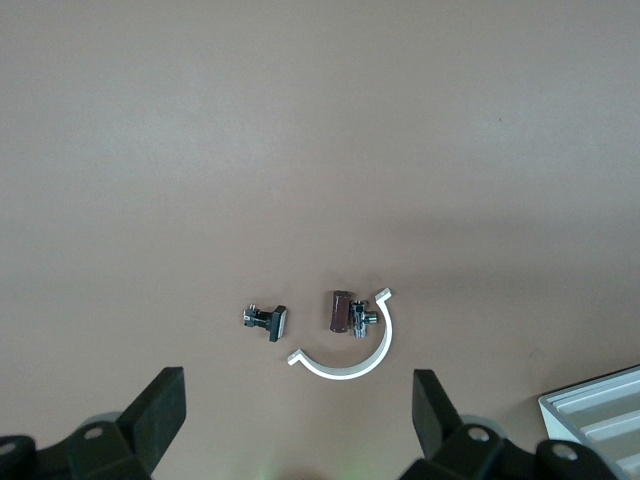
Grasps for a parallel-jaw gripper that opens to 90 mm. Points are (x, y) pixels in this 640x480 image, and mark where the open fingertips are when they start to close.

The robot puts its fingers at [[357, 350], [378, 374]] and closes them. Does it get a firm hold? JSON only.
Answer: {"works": true}

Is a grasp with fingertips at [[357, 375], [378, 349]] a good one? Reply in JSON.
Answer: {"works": false, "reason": "finger_hits_object"}

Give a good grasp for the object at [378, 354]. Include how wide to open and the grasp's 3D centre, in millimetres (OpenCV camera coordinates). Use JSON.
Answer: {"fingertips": [[360, 353], [375, 371]], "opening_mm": 41, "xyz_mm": [73, 194, 635]}

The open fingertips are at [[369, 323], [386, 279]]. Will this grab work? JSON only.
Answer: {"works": false, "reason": "finger_hits_object"}

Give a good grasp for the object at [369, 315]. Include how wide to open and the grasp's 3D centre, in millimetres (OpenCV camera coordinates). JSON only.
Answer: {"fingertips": [[337, 338], [359, 291]], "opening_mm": 86, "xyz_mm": [40, 113, 619]}

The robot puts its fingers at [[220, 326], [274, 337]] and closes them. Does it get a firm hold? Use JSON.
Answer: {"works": false, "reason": "finger_hits_object"}

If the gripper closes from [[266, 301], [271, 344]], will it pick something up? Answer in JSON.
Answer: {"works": true}

